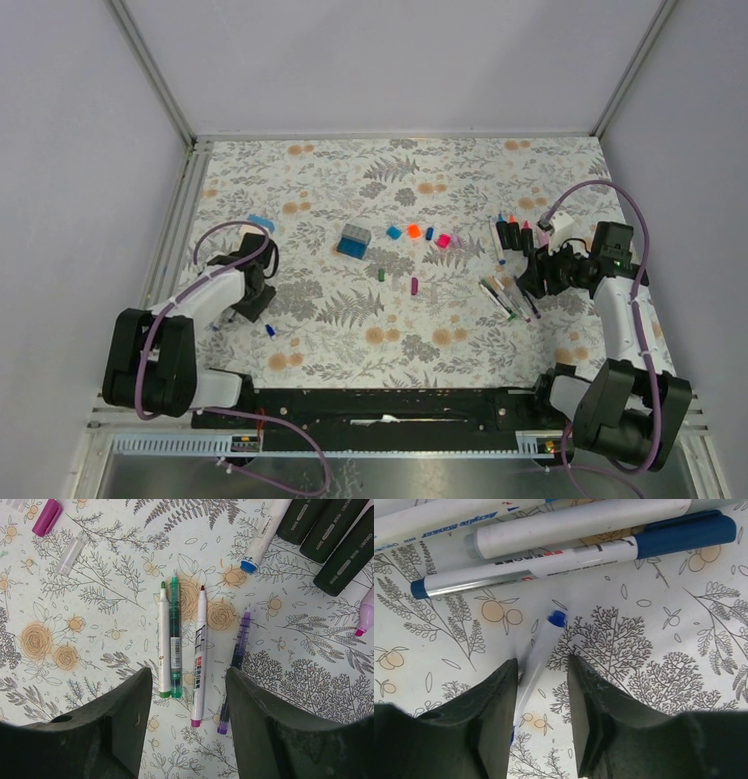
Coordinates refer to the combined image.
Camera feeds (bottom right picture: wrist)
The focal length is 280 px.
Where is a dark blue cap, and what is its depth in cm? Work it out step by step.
Location: (688, 532)
Edges: (637, 542), (735, 524)
Apparent span = √((735 − 637)² + (542 − 524)²) = 100 px
True span ≈ 4.0 cm
Depth = focal length × true span ÷ apparent span = 280 × 4.0 ÷ 100 = 11.2 cm
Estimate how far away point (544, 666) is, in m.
0.15
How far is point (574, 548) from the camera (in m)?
0.12
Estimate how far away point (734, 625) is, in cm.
14.5
